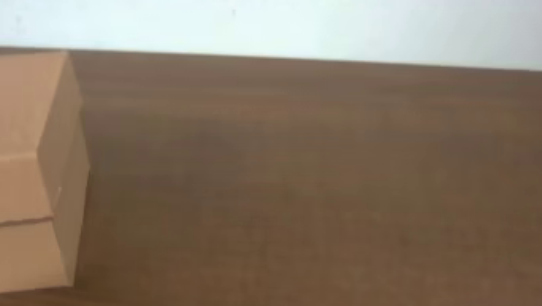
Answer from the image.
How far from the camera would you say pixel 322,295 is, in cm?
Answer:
about 31.2 cm
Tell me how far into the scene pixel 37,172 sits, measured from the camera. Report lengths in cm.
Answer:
about 25.2 cm
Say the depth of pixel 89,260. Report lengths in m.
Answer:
about 0.326 m
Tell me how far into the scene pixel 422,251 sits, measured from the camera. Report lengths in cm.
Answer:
about 35.0 cm
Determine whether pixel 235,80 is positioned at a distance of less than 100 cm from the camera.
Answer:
yes
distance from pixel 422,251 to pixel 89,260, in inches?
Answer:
about 8.7 in
